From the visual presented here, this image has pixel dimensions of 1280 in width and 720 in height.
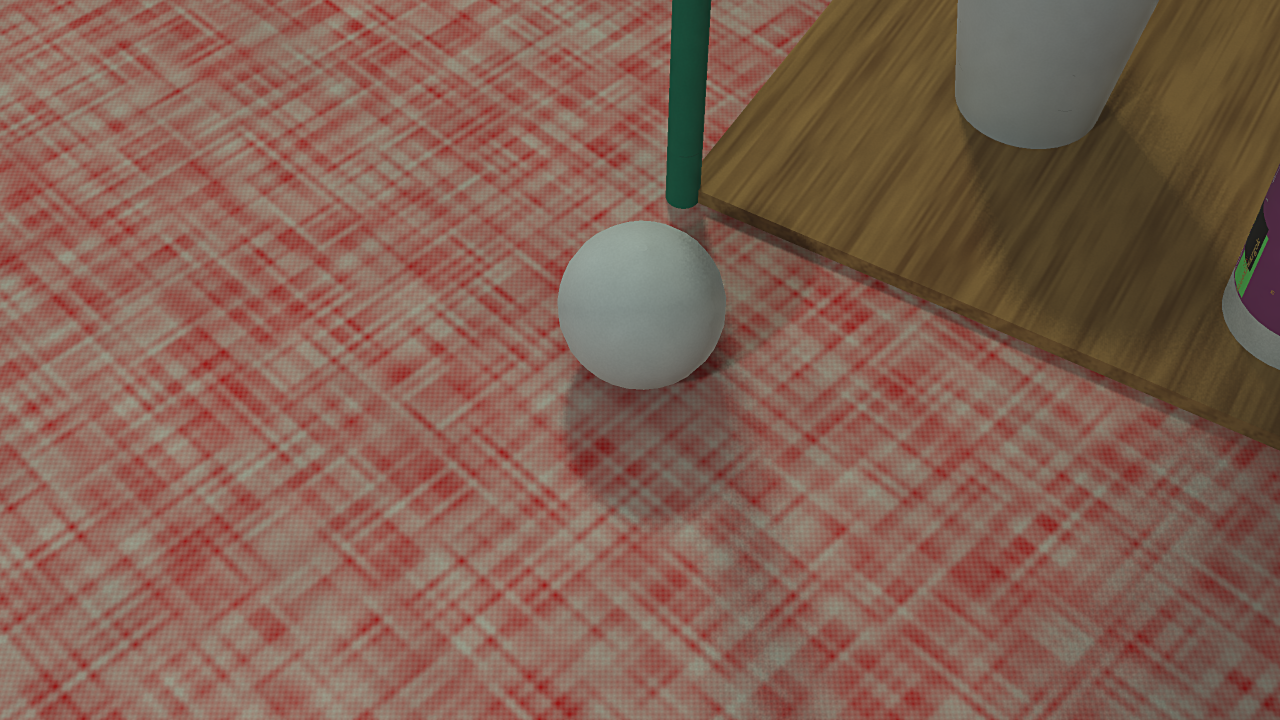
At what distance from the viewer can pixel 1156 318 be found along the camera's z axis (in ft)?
1.902

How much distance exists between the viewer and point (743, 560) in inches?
20.56

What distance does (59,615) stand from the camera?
1.663ft

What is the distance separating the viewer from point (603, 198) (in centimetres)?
62.3

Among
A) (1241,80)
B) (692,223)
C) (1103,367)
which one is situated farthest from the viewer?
(1241,80)

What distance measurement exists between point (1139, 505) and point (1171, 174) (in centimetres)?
15.3

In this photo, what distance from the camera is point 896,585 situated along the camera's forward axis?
20.36 inches

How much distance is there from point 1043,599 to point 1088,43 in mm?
202

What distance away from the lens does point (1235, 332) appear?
573mm

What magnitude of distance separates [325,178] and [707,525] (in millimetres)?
212

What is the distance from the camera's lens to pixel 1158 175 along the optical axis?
24.60 inches

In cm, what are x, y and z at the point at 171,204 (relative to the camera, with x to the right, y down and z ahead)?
(-17.7, -5.9, 61.8)

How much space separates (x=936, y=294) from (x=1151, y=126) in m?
0.128

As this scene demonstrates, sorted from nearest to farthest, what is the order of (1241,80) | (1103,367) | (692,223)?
(1103,367) < (692,223) < (1241,80)

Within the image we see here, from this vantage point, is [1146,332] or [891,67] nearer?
[1146,332]

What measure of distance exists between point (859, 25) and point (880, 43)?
0.54 inches

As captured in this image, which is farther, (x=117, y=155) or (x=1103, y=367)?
(x=117, y=155)

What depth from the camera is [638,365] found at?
53.2 centimetres

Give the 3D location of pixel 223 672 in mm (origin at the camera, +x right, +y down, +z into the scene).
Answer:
(-126, 94, 495)

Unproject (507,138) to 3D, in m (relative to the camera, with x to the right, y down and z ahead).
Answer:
(-0.052, -0.087, 0.643)

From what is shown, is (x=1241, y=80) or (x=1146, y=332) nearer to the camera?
(x=1146, y=332)

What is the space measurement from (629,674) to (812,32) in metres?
0.301

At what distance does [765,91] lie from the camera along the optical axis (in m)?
0.652
